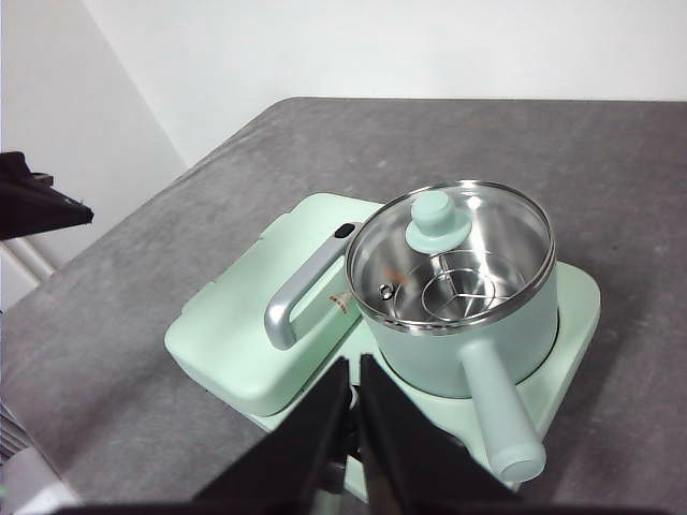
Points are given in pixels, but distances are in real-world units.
The segment joining pixel [366, 406] and pixel [318, 245] has a length of 16.1 in.
The distance from the camera to pixel [59, 101] is 53.0 in.
Pixel [306, 357] appears at a camera distance of 16.4 in.
The distance of pixel [196, 414] from pixel [306, 357] is about 6.9 in.
Measured in 3D, the distance from pixel [125, 136] to pixel [59, 101] is 7.9 in.
The camera is separated from pixel [318, 245] by 19.8 in.
The scene depth at pixel [196, 414] is 20.1 in.
Of pixel [125, 136] and pixel [529, 462], the shallower in depth is pixel [529, 462].
